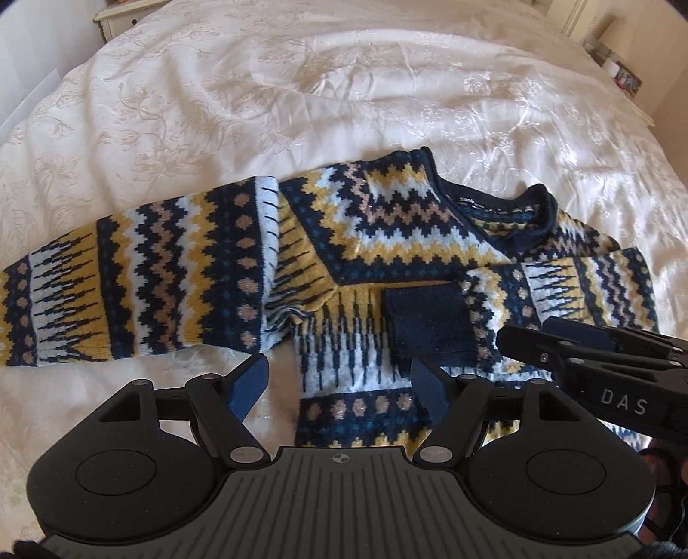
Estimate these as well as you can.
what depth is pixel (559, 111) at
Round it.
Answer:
about 47 centimetres
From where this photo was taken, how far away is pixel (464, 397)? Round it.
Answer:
about 9 centimetres
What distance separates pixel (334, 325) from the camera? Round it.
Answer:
about 23 centimetres
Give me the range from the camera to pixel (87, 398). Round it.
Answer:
about 18 centimetres
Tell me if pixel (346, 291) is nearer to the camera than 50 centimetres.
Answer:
yes
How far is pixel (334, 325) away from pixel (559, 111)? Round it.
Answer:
about 65 centimetres
